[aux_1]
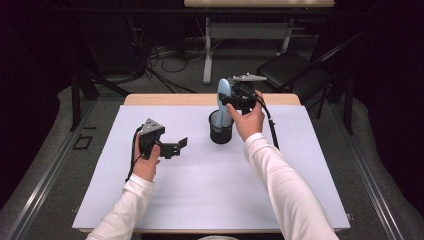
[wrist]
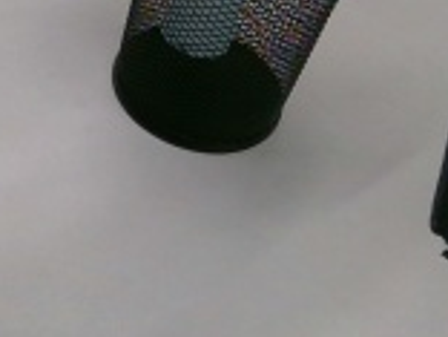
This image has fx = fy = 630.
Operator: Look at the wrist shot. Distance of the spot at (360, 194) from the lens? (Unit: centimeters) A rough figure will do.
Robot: 30
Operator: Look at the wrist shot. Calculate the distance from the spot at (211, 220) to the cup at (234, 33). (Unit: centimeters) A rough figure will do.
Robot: 8
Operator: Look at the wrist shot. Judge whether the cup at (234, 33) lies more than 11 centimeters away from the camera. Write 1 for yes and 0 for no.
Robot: 1
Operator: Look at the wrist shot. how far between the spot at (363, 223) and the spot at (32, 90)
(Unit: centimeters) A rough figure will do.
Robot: 16
